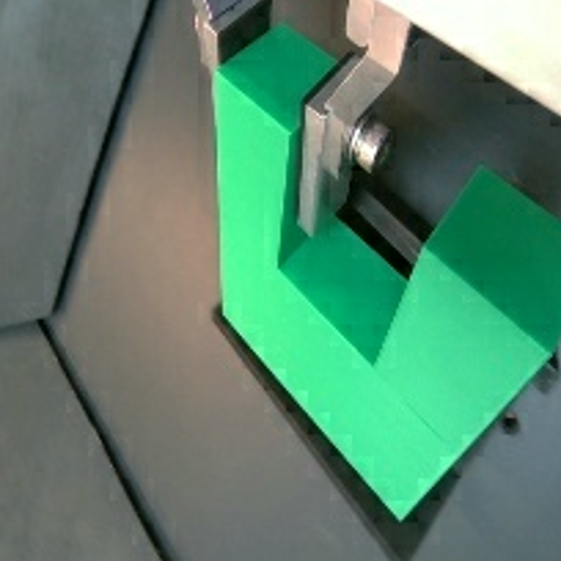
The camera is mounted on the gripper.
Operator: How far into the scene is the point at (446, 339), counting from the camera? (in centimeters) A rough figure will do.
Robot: 11 cm
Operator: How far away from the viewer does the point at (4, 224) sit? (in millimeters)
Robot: 309 mm
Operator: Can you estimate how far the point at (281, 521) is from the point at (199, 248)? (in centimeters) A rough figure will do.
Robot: 13 cm
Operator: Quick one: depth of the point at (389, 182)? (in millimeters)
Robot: 207 mm
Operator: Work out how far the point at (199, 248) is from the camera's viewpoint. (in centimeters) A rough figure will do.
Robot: 27 cm
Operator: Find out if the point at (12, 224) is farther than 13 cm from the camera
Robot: Yes
